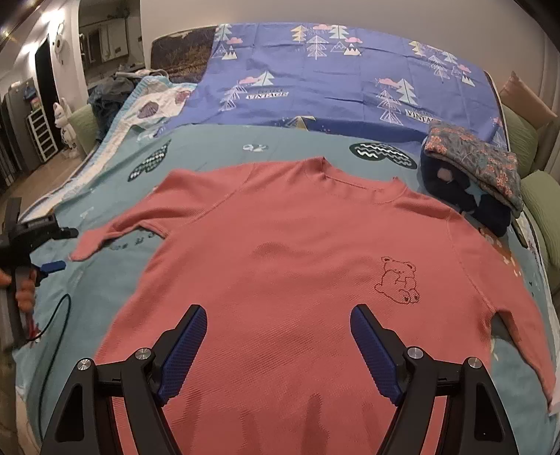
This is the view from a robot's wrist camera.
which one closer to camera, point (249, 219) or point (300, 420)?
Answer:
Point (300, 420).
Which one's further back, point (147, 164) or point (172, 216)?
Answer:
Point (147, 164).
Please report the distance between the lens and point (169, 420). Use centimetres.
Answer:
10.8 cm.
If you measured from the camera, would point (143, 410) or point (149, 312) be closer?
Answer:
Point (143, 410).
